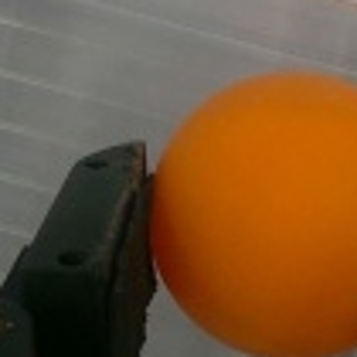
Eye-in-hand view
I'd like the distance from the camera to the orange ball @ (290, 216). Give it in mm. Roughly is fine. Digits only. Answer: 79
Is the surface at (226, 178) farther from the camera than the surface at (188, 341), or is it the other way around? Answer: surface at (188, 341)
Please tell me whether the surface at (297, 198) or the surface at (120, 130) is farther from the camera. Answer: surface at (120, 130)
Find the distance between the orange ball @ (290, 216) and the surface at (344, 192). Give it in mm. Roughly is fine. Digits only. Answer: 7
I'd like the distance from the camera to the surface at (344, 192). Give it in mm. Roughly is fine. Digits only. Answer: 79
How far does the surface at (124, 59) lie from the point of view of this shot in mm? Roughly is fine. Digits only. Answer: 156
